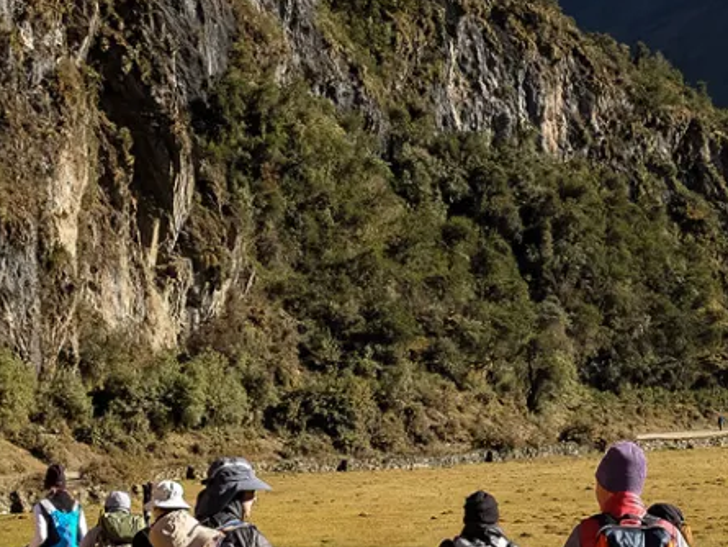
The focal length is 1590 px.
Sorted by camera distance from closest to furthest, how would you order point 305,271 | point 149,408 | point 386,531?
1. point 386,531
2. point 149,408
3. point 305,271

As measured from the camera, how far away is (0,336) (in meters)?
60.0

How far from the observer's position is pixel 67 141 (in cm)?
6550

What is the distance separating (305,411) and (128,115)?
15091 mm

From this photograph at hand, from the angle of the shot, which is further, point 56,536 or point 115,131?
point 115,131

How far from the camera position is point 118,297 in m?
67.1

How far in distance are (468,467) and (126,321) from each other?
51.0 ft

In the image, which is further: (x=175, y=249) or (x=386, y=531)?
(x=175, y=249)

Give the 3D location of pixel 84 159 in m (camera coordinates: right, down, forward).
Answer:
(-11.32, -4.59, 66.90)

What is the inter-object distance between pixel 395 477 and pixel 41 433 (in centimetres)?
1306

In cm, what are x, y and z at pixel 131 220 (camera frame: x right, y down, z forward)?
(-976, -221, 6911)

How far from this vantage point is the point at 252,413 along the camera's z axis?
6940cm

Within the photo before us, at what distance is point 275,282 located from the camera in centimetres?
7834

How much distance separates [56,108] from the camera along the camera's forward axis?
65686 mm

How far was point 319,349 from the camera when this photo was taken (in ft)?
250

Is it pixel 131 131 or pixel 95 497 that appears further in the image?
pixel 131 131

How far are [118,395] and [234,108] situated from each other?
69.3ft

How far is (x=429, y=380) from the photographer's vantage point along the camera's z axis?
78.6 metres

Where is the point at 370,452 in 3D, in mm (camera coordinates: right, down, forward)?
(294, 7976, 70665)

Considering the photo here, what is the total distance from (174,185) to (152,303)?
5.57m

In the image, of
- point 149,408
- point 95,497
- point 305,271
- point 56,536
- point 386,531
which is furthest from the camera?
point 305,271

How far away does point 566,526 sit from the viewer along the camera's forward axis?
4016cm

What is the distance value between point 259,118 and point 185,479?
27185 millimetres
